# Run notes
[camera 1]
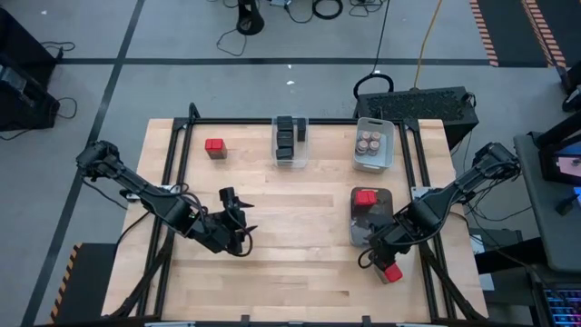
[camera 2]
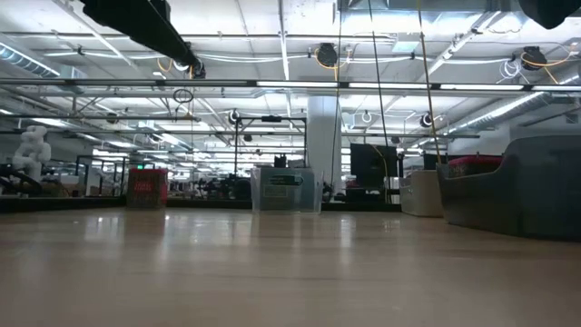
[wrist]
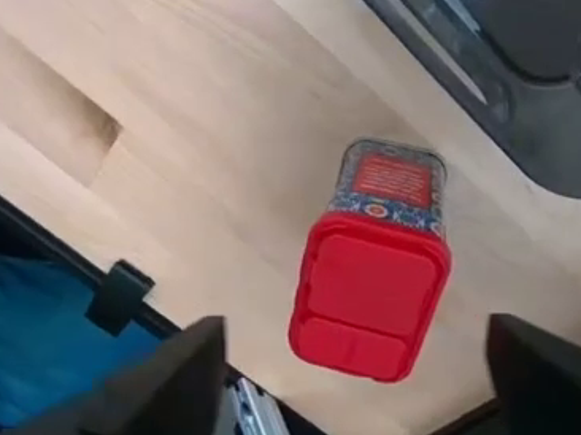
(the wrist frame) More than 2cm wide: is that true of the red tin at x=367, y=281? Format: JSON {"estimate": true}
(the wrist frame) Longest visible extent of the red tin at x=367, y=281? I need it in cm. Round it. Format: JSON {"estimate_cm": 10}
